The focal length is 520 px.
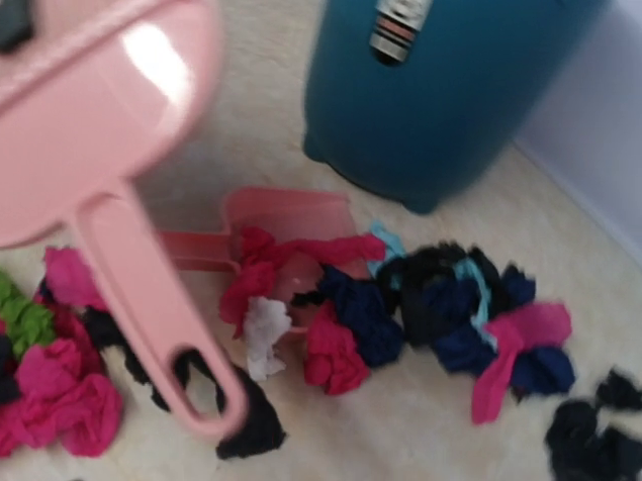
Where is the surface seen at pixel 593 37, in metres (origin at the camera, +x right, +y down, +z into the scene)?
(0.315, -0.234, 0.531)

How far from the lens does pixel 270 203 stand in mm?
431

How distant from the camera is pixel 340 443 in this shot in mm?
320

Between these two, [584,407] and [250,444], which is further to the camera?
[584,407]

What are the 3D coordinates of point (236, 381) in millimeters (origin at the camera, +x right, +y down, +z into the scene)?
(-24, 39, 140)

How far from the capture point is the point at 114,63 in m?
0.147

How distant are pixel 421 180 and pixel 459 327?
0.137 metres

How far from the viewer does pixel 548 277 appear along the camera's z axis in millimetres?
481

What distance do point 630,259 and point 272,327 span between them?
45.0 cm

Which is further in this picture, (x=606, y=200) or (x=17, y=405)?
(x=606, y=200)

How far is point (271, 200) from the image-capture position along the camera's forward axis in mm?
430

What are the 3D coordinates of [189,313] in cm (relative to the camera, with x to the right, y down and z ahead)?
(-3.7, 2.1, 14.2)

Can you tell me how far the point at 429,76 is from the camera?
1.188 feet

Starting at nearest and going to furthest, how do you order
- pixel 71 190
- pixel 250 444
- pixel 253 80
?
pixel 71 190 → pixel 250 444 → pixel 253 80

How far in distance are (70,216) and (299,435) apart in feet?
0.742

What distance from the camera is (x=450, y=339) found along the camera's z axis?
360mm

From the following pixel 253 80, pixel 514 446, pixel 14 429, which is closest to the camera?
pixel 14 429

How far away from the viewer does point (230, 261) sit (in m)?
0.348

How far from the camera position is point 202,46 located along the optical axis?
0.145 m

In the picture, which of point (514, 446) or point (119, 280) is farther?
point (514, 446)

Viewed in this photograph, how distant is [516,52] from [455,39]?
0.045 metres

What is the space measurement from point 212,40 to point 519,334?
0.317m

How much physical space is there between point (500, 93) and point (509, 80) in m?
0.013
